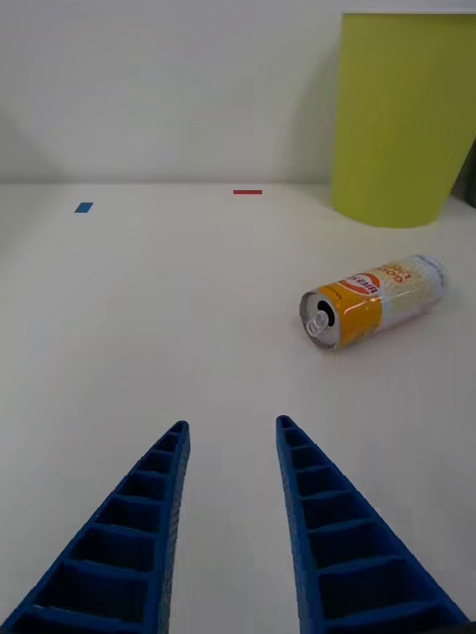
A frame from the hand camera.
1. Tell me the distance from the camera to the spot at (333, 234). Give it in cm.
50.3 centimeters
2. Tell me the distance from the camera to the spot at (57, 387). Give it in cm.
29.7 centimeters
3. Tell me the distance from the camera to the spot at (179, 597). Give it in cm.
19.1 centimeters
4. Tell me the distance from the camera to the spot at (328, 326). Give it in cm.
31.8 centimeters
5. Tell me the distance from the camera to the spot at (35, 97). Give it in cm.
56.6 centimeters
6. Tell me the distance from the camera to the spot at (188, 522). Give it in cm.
21.9 centimeters
